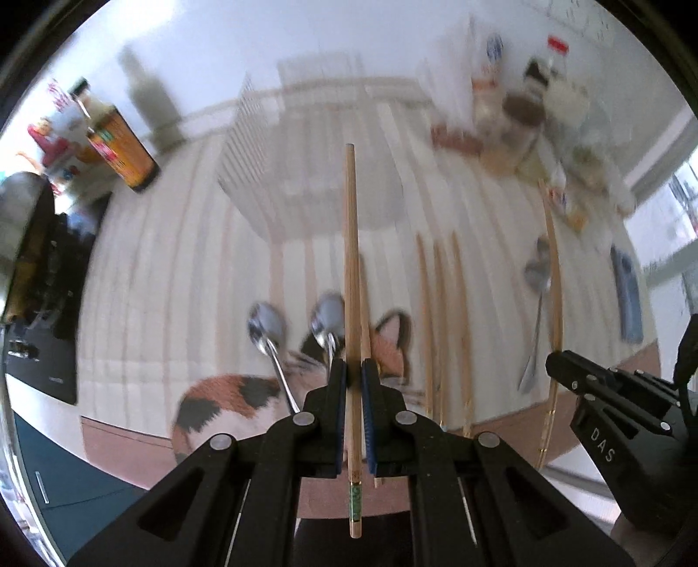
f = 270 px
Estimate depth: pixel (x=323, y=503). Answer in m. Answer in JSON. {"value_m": 0.207}
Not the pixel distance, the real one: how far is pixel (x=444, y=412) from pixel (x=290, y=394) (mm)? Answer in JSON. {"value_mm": 153}
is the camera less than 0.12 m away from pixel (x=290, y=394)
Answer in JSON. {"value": false}
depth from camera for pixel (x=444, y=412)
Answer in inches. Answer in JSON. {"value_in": 9.3}
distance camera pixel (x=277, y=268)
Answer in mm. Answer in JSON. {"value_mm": 287}
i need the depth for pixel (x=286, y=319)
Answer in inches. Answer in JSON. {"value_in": 10.6}
